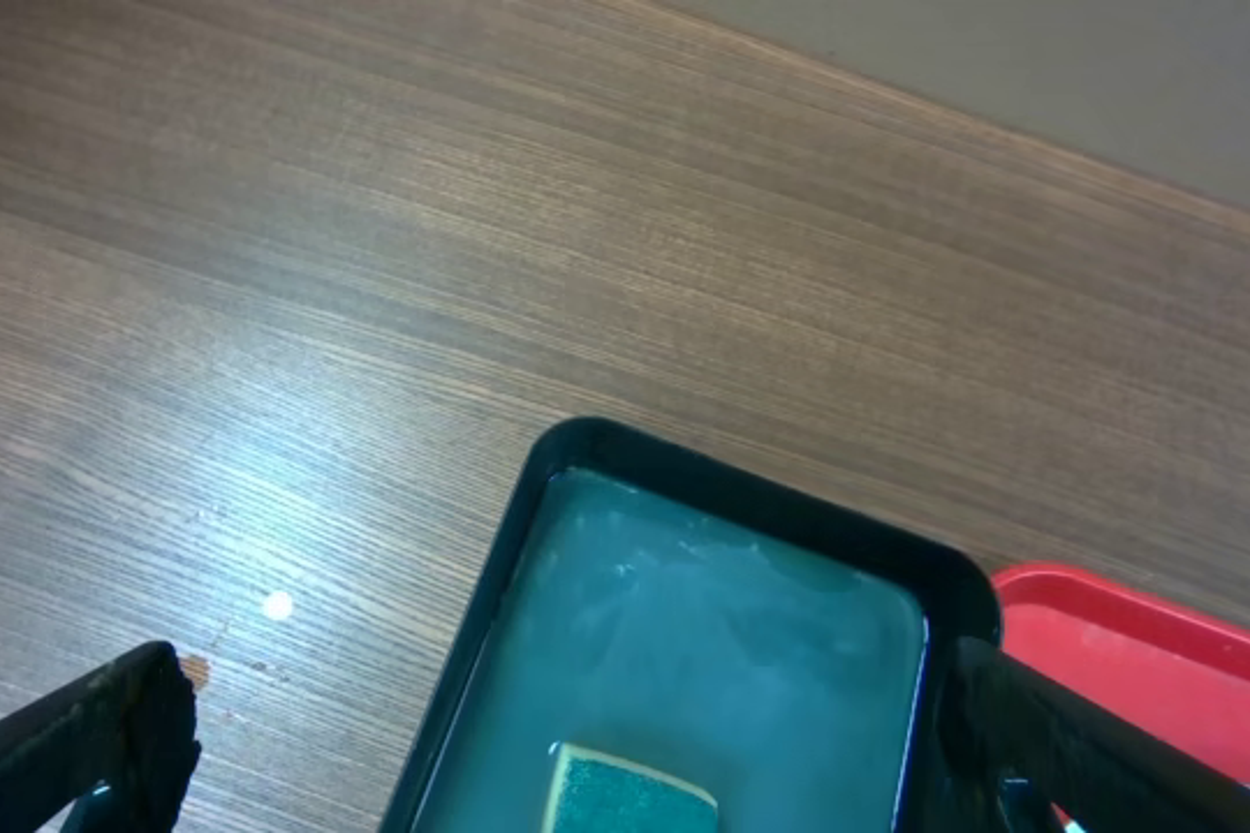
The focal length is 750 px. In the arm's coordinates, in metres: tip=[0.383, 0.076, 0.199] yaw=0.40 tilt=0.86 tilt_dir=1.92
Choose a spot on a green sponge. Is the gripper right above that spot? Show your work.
Green sponge: pixel (614, 797)
Going straight down, the gripper lands at: (524, 719)
Gap right in the picture ≈ 0.031 m
Gap up in the picture ≈ -0.025 m
Picture right, in the arm's axes = (cos(yaw), sin(yaw)) = (cos(0.40), sin(0.40)) = (0.921, 0.389)
Picture up, in the arm's axes = (-sin(yaw), cos(yaw)) = (-0.389, 0.921)
Move = gap right · picture right + gap up · picture up = 0.031 · (0.921, 0.389) + (-0.025) · (-0.389, 0.921) = (0.038, -0.011) m
Target = tip + move = (0.383, 0.076) + (0.038, -0.011) = (0.421, 0.065) m
Length of the move = √(0.038² + (-0.011)²) = 0.040 m
Lined up (within 0.02 m)? 0.040 ≥ 0.02, so no
